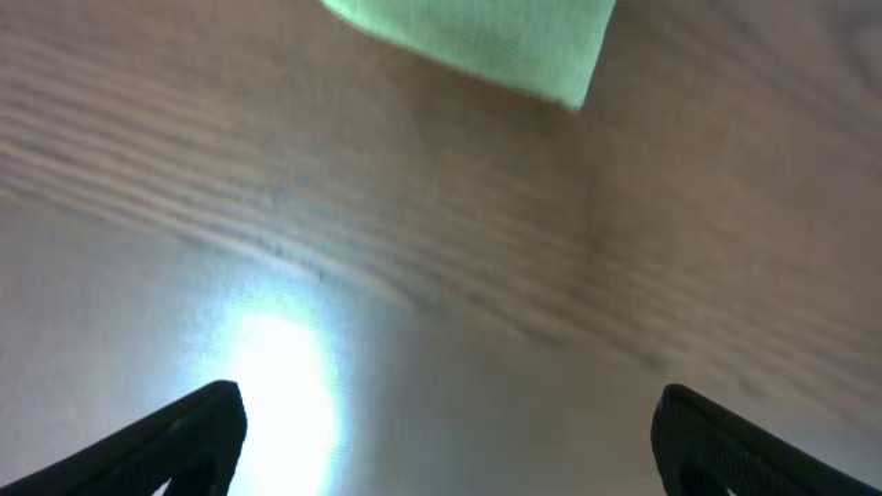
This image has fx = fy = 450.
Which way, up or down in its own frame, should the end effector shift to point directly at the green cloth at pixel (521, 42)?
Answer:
up
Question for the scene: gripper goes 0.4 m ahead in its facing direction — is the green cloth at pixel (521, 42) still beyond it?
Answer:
no
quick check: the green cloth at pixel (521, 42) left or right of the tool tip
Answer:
right
